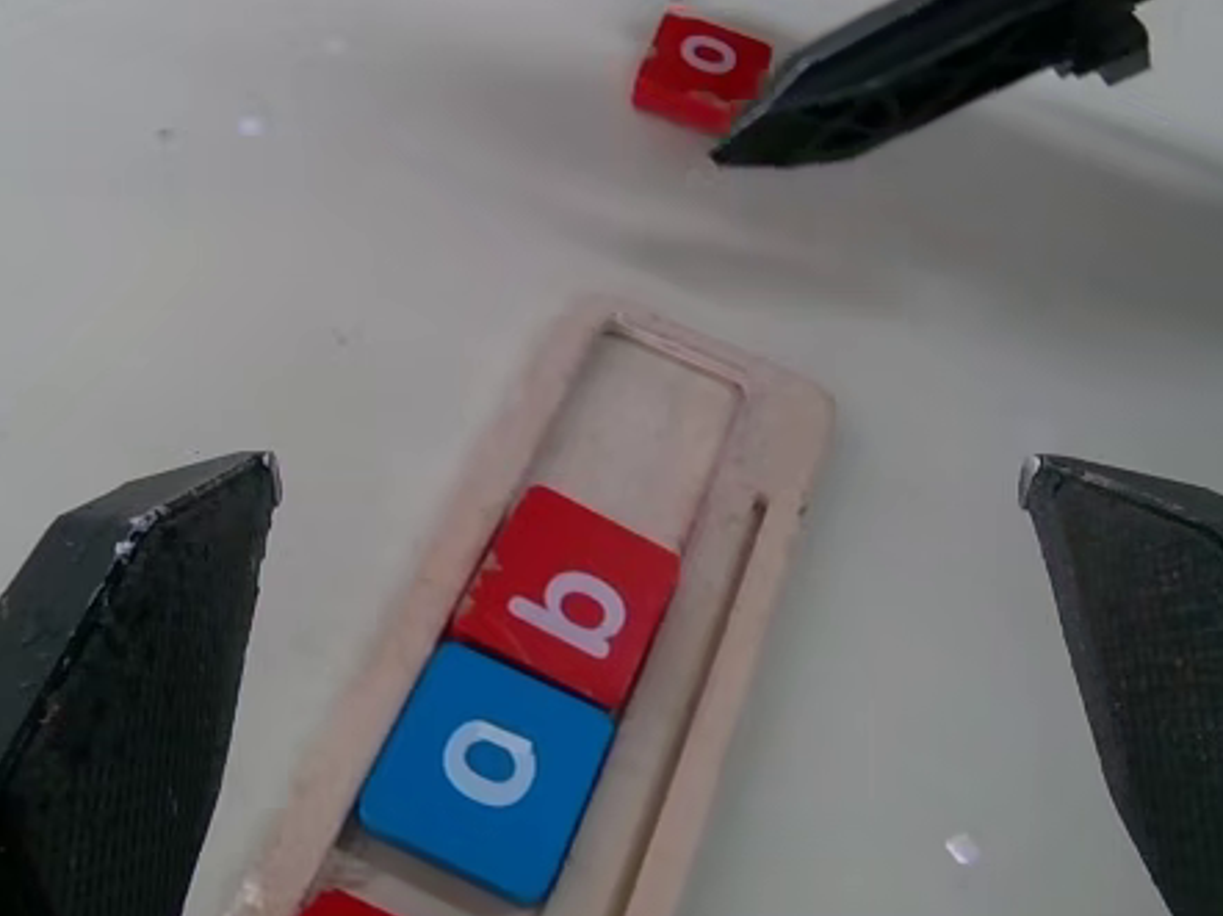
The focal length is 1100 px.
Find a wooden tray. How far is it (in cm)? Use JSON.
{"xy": [637, 416], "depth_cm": 21.5}
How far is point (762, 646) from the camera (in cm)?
19.1
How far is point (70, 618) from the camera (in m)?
0.068
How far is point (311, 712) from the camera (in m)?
0.175
